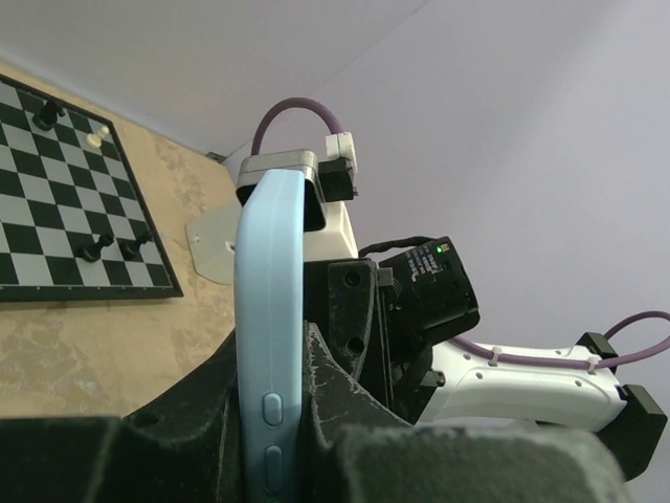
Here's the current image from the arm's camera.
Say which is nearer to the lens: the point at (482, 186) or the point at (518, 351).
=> The point at (518, 351).
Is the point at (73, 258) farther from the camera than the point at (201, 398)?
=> Yes.
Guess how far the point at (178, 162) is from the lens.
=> 854 mm.
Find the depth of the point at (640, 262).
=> 762 mm.
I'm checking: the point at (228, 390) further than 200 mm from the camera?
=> No.
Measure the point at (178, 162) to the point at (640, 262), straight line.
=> 828 mm.
